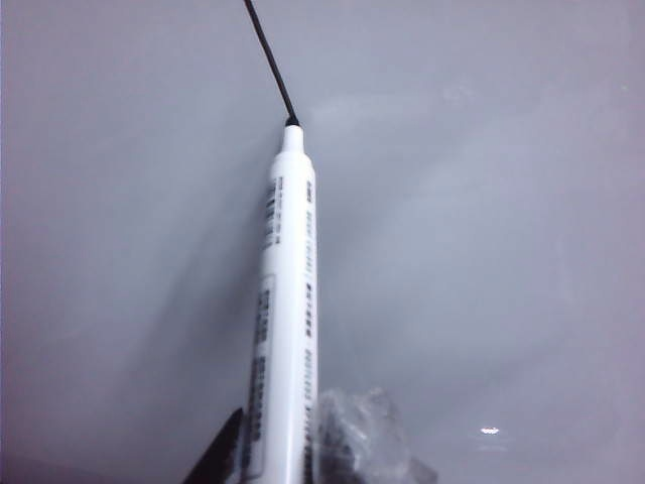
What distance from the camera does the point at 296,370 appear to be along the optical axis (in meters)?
0.095

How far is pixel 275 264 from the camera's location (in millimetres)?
112

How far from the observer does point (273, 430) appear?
8.5 centimetres

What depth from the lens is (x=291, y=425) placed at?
8.6 cm

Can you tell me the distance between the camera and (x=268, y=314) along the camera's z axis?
0.104 metres

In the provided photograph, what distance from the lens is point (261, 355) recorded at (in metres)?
0.098

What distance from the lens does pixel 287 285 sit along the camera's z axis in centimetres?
10.8
